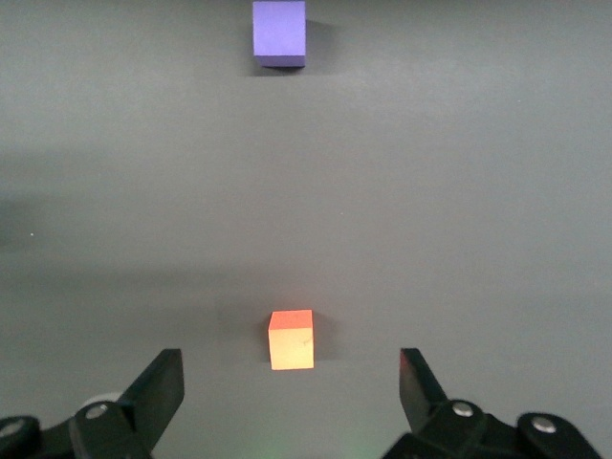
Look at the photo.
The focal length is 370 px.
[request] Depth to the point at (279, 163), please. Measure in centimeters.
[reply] 52.6 cm.
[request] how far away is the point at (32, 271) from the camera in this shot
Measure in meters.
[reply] 0.560 m.
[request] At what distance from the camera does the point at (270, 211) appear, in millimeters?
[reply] 540 mm.
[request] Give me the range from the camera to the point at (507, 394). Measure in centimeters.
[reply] 59.5 cm.
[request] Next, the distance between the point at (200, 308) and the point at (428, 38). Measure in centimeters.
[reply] 50.6 cm.
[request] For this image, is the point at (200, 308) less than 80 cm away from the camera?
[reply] Yes.
